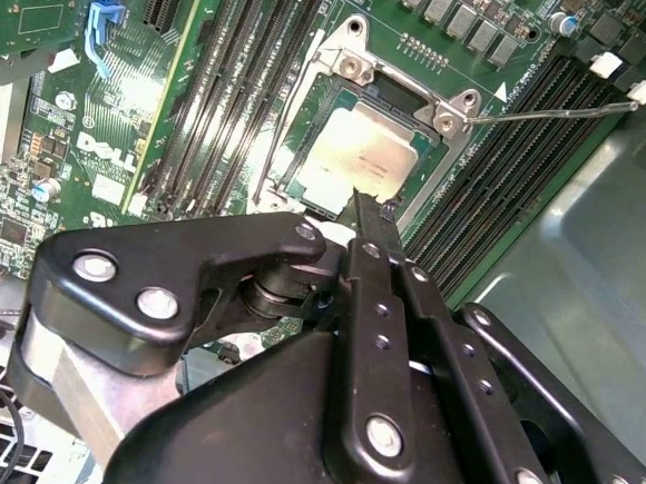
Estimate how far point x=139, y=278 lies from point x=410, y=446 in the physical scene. Somewhere around 0.049 m.
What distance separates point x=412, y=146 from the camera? That's 0.189 m.
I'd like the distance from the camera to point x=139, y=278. Somewhere near 0.072 m.
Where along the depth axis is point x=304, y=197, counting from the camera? It's roughly 0.201 m from the lens.
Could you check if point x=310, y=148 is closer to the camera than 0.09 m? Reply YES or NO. NO
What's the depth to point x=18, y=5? Depth: 0.121 m.
